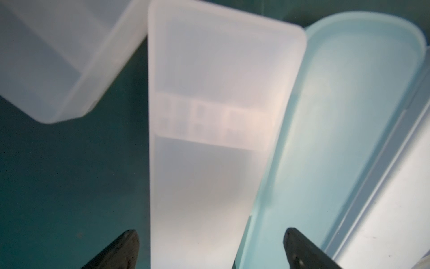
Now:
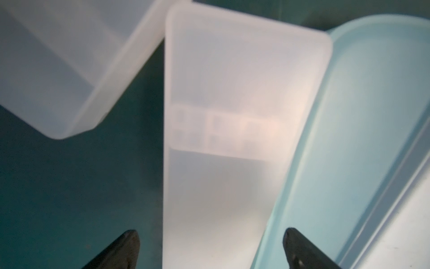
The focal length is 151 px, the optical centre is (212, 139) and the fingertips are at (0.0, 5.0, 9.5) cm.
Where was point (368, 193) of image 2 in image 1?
[348, 184]
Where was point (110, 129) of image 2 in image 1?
[99, 117]
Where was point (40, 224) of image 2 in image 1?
[33, 212]
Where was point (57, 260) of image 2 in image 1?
[50, 249]
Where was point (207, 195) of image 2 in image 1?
[194, 183]
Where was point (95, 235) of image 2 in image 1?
[87, 224]
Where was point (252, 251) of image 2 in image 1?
[238, 240]
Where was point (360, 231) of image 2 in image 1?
[341, 221]
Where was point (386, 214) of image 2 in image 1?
[365, 204]
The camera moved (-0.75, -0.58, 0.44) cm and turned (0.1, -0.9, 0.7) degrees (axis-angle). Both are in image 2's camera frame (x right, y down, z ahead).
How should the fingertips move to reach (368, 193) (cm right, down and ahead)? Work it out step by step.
In image 1: (348, 184)
Lens distortion: small
Without the rotation = (348, 184) rotated by (-0.1, 0.9, -0.7) degrees = (353, 183)
Shift in x = 353 − 368 = -15 px
Pixels from centre = 353 − 212 = 141 px
Depth = (focal length × move right − pixels from centre × move ahead) ÷ shift = (151 × (-0.75) − 141 × 0.44) ÷ (-15) = (-113.25 − 62.04) ÷ (-15) = -175.29 ÷ (-15) = 11.7 cm
Right of the camera ≈ 12.2 cm
Down from the camera ≈ 4.0 cm
From the fingertips = (right, down, depth) − fingertips = (12.2, 4.0, 11.7) − (0.0, 5.0, 9.5) = (12.2, -1.0, 2.2) cm
Between the fingers? no
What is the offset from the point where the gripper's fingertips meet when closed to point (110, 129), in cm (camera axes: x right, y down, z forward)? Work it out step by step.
In image 1: (99, 117)
Lens distortion: small, but non-square pixels can throw off triangulation
Estimated depth ≈ 8.7 cm
Right of the camera = (x − centre x) × depth ÷ focal length = (110 − 212) × 8.7 ÷ 151 = -5.9 cm
Down from the camera = (y − centre y) × depth ÷ focal length = (129 − 139) × 8.7 ÷ 151 = -0.6 cm
From the fingertips = (right, down, depth) − fingertips = (-5.9, -0.6, 8.7) − (0.0, 5.0, 9.5) = (-5.9, -5.6, -0.8) cm
Between the fingers? no
